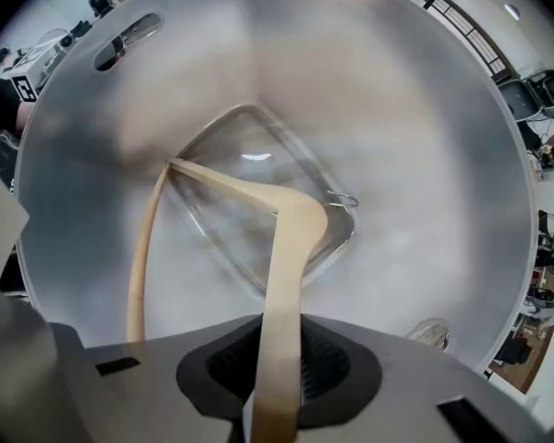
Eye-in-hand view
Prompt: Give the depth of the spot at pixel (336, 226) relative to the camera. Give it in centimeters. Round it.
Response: 24 centimeters

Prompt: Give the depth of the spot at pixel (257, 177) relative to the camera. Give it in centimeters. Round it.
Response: 25 centimeters

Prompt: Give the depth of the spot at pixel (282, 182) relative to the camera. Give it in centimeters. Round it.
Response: 24 centimeters

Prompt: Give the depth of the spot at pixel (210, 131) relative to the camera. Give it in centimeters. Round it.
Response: 25 centimeters

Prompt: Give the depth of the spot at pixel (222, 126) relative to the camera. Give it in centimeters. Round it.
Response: 25 centimeters

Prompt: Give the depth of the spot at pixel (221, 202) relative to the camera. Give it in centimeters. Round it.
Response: 25 centimeters

